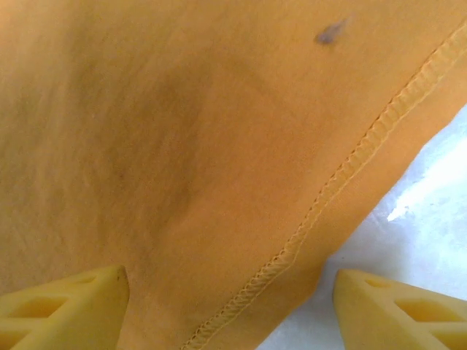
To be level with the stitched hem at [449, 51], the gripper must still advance 13 mm.
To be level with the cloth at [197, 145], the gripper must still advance 18 mm.
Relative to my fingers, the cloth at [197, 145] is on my left.
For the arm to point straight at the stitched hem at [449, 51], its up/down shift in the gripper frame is 69 mm up.
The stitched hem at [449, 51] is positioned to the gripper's right.
